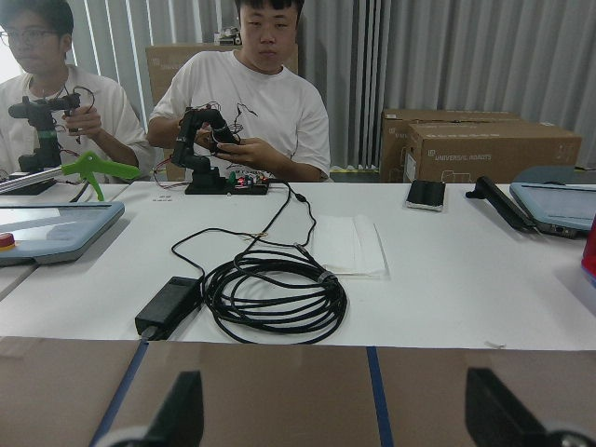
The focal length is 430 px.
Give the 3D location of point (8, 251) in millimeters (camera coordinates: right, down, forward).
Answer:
(-487, 47, 722)

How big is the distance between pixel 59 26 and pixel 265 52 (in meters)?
0.656

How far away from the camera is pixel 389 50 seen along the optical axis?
302.6cm

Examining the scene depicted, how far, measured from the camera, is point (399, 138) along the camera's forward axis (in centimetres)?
289.8

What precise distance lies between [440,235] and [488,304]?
0.221 metres

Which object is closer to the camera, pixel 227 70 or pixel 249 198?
pixel 249 198

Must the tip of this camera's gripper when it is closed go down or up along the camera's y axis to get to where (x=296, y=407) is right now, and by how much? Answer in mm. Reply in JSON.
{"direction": "down", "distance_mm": 105}

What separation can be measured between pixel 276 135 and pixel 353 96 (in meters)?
1.927

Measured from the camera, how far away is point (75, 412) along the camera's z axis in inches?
14.95

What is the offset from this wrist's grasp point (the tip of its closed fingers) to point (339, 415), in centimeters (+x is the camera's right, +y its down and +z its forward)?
(2.2, 10.9, 21.6)

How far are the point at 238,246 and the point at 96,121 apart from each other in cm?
68.3

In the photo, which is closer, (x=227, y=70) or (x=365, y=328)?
(x=365, y=328)

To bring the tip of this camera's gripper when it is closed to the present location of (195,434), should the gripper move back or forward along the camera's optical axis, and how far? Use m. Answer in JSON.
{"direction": "back", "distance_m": 0.025}

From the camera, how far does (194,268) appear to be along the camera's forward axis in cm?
74.0

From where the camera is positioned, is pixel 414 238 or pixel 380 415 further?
pixel 414 238

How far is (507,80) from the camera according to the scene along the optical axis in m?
3.061

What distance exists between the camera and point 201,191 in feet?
3.420

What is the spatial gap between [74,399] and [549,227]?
2.673 ft

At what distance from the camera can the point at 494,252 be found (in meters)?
0.775

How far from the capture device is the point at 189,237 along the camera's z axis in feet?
2.747

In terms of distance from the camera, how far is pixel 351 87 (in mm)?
3116

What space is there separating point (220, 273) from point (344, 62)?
8.803 feet

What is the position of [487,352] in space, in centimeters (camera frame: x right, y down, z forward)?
(19.1, 13.1, 44.0)

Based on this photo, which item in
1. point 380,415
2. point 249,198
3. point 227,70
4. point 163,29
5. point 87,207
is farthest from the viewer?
point 163,29

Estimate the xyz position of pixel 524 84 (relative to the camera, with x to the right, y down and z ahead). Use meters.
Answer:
(1.592, -0.987, 3.060)

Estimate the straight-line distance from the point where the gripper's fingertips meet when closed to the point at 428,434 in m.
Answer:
0.249

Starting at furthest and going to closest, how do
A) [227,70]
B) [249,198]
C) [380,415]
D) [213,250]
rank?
[227,70] > [249,198] > [213,250] > [380,415]
